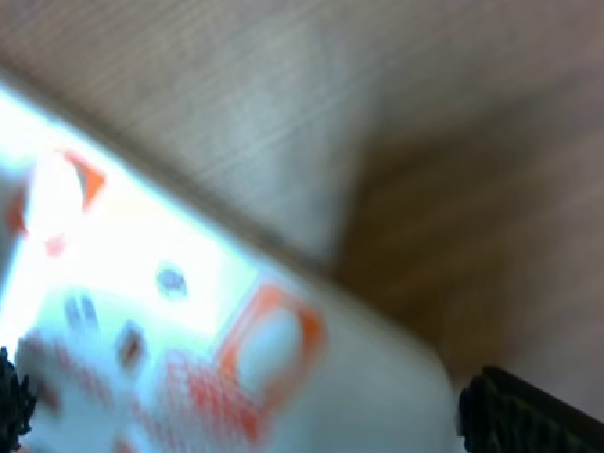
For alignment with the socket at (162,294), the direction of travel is left.
